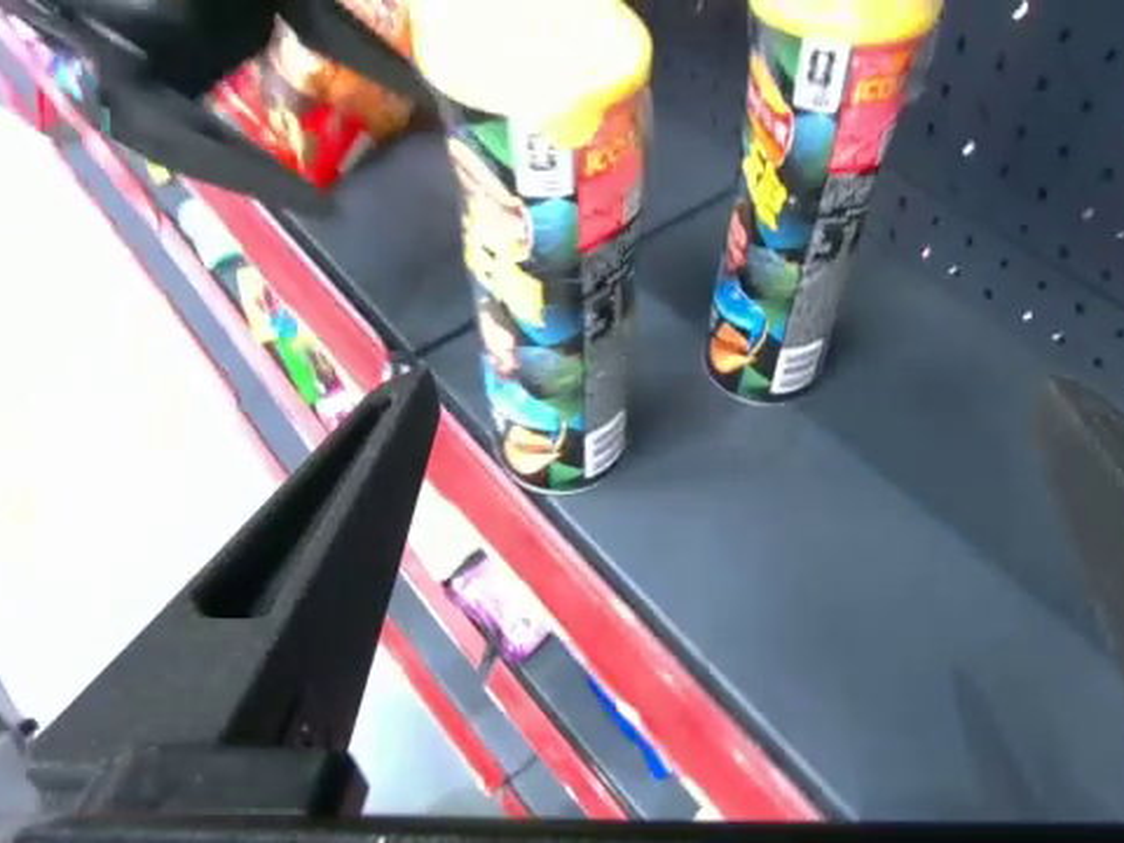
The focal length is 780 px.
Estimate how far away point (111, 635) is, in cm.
121.1
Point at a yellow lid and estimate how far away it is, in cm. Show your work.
Pixel: (539, 62)
Edge pixels: (425, 73), (647, 73)
Size in the image = 647 - 425 = 222 px
Physical size ≈ 6.1 cm
Depth = focal length * physical size / size in the image = 780 * 6.1 / 222 = 21.4 cm
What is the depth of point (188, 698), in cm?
7.0
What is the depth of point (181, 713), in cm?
6.8
